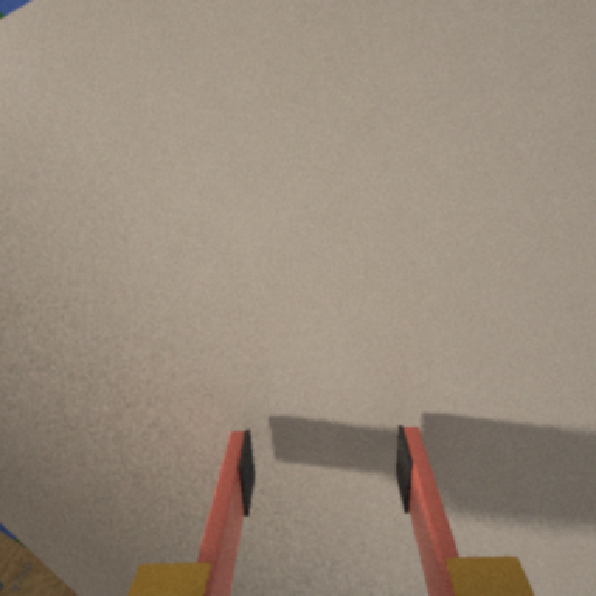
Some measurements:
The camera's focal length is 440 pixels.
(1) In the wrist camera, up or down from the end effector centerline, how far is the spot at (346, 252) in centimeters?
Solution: 5.9 up
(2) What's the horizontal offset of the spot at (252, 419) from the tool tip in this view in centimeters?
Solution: 2.2 left
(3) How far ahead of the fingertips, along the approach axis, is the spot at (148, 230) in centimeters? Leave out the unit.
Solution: 0.6
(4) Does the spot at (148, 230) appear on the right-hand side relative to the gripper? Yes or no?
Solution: No.
